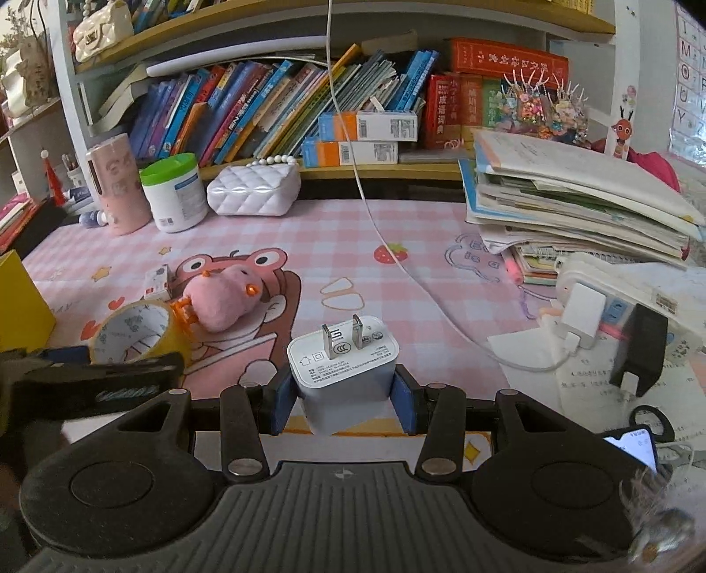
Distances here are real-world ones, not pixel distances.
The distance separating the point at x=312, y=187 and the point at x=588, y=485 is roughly fifty-two centimetres.
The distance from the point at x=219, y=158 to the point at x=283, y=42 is twenty-five centimetres.
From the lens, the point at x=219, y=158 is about fifty-five centimetres away.
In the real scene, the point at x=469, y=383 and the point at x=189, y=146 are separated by sixty centimetres, point to point.
